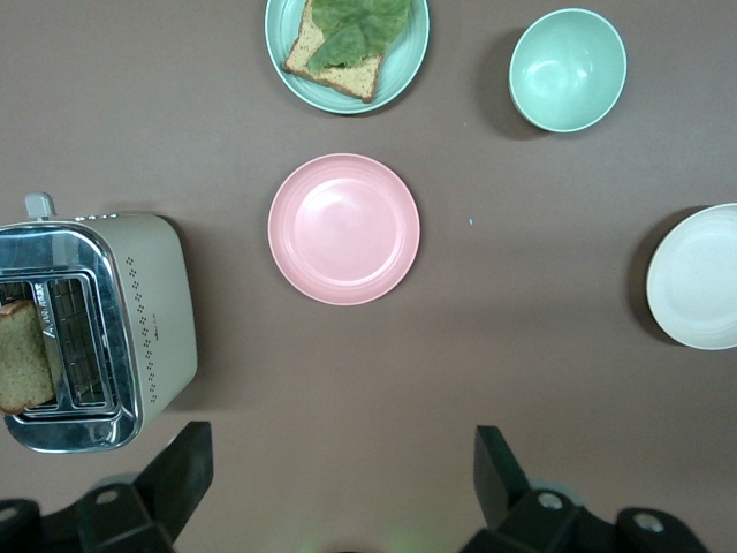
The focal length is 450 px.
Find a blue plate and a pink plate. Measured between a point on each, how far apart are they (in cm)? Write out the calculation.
Blue plate: at (405, 54), depth ≈ 55.5 cm
Pink plate: at (343, 219), depth ≈ 60.2 cm
Offset in the image plane ≈ 21.5 cm
Depth offset = 60.2 - 55.5 = 4.7 cm
Distance = √(offset in the image plane² + depth offset²) = √(21.5² + 4.7²) = 22.0 cm
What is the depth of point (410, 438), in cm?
66.0
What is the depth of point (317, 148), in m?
0.59
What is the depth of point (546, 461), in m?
0.66
